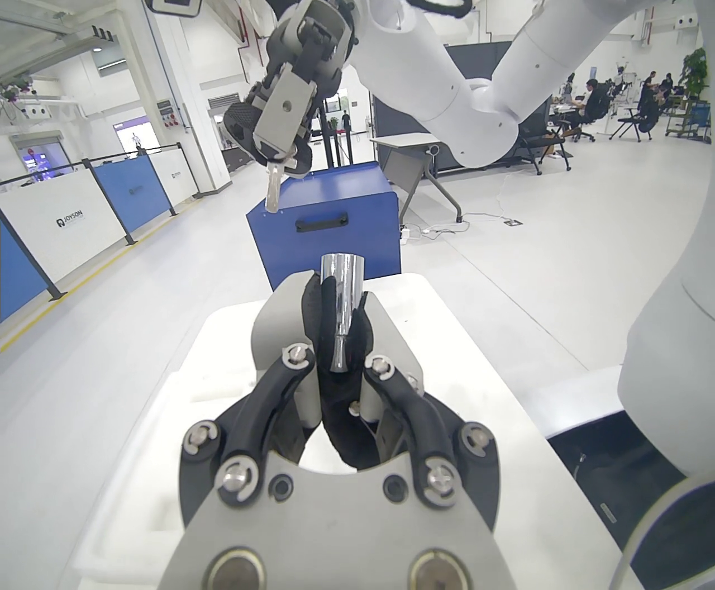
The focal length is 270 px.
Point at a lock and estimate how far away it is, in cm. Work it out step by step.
Pixel: (343, 289)
Edges: (342, 253), (342, 371)
Size in pixels = 371 - 253 = 118 px
Real size ≈ 5.1 cm
Depth = focal length × real size / size in pixels = 270 × 5.1 / 118 = 11.7 cm
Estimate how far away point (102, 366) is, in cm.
159.3
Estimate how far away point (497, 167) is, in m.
4.196
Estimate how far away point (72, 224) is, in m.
2.996
